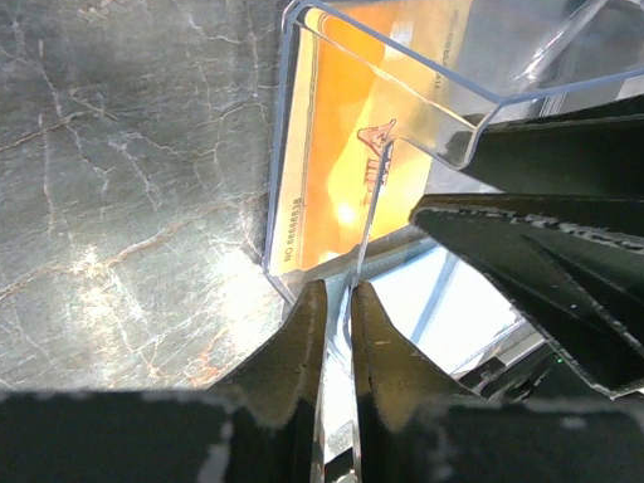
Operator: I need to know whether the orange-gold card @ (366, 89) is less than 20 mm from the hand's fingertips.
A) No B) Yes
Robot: A
